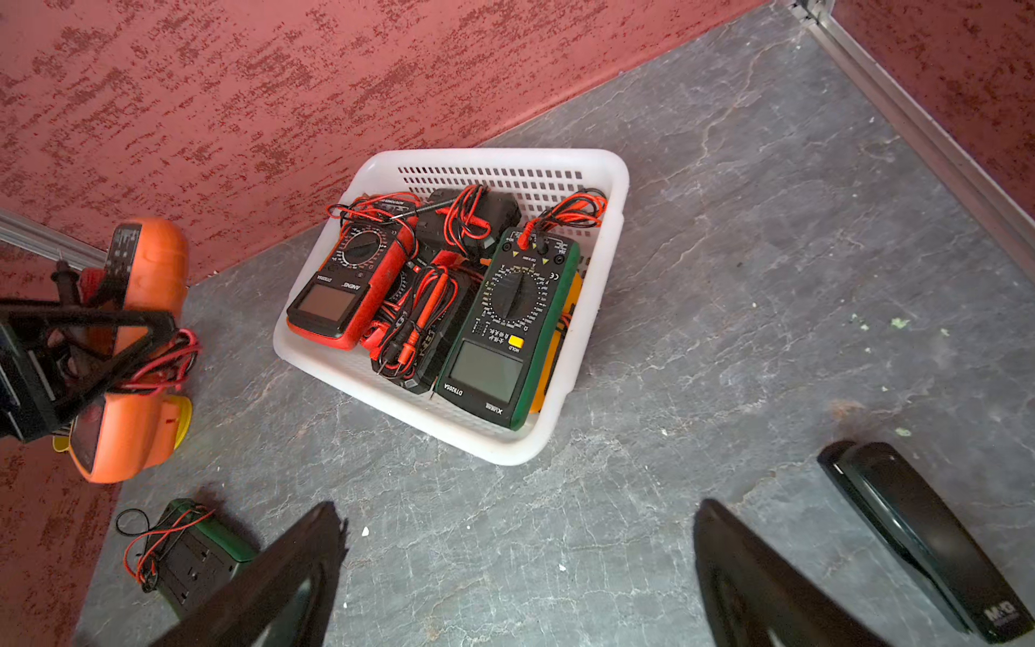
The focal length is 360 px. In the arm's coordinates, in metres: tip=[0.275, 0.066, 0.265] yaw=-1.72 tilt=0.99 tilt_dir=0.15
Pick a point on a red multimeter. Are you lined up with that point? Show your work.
Red multimeter: pixel (332, 308)
Going straight down, the gripper lands at: (633, 518)
Gap right in the picture ≈ -0.263 m
Gap up in the picture ≈ 0.177 m
Picture right, in the arm's axes = (cos(yaw), sin(yaw)) = (cos(-1.72), sin(-1.72)) = (-0.149, -0.989)
Picture up, in the arm's axes = (-sin(yaw), cos(yaw)) = (0.989, -0.149)
Move = gap right · picture right + gap up · picture up = -0.263 · (-0.149, -0.989) + 0.177 · (0.989, -0.149) = (0.214, 0.234) m
New position = tip + move = (0.275, 0.066) + (0.214, 0.234) = (0.489, 0.300) m
Length of the move = √(0.214² + 0.234²) = 0.317 m
Lined up (within 0.02 m)? 0.317 ≥ 0.02, so no
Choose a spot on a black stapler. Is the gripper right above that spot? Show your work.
Black stapler: pixel (875, 477)
Going straight down, the gripper lands at: (633, 518)
Gap right in the picture ≈ 0.152 m
Gap up in the picture ≈ 0.023 m
Picture right, in the arm's axes = (cos(yaw), sin(yaw)) = (cos(-1.72), sin(-1.72)) = (-0.149, -0.989)
Picture up, in the arm's axes = (-sin(yaw), cos(yaw)) = (0.989, -0.149)
Move = gap right · picture right + gap up · picture up = 0.152 · (-0.149, -0.989) + 0.023 · (0.989, -0.149) = (0.000, -0.154) m
New position = tip + move = (0.275, 0.066) + (0.000, -0.154) = (0.275, -0.088) m
Length of the move = √(0.000² + (-0.154)²) = 0.154 m
Lined up (within 0.02 m)? 0.154 ≥ 0.02, so no
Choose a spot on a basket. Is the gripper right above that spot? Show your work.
Basket: pixel (540, 176)
Going straight down, the gripper lands at: (633, 518)
Gap right in the picture ≈ -0.041 m
Gap up in the picture ≈ 0.286 m
Picture right, in the arm's axes = (cos(yaw), sin(yaw)) = (cos(-1.72), sin(-1.72)) = (-0.149, -0.989)
Picture up, in the arm's axes = (-sin(yaw), cos(yaw)) = (0.989, -0.149)
Move = gap right · picture right + gap up · picture up = -0.041 · (-0.149, -0.989) + 0.286 · (0.989, -0.149) = (0.289, -0.002) m
New position = tip + move = (0.275, 0.066) + (0.289, -0.002) = (0.564, 0.064) m
Length of the move = √(0.289² + (-0.002)²) = 0.289 m
Lined up (within 0.02 m)? 0.289 ≥ 0.02, so no
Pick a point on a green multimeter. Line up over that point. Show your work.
Green multimeter: pixel (497, 353)
Going straight down, the gripper lands at: (633, 518)
Gap right in the picture ≈ -0.090 m
Gap up in the picture ≈ 0.119 m
Picture right, in the arm's axes = (cos(yaw), sin(yaw)) = (cos(-1.72), sin(-1.72)) = (-0.149, -0.989)
Picture up, in the arm's axes = (-sin(yaw), cos(yaw)) = (0.989, -0.149)
Move = gap right · picture right + gap up · picture up = -0.090 · (-0.149, -0.989) + 0.119 · (0.989, -0.149) = (0.131, 0.071) m
New position = tip + move = (0.275, 0.066) + (0.131, 0.071) = (0.406, 0.137) m
Length of the move = √(0.131² + 0.071²) = 0.149 m
Already lined up (within 0.02 m)? 0.149 ≥ 0.02, so no
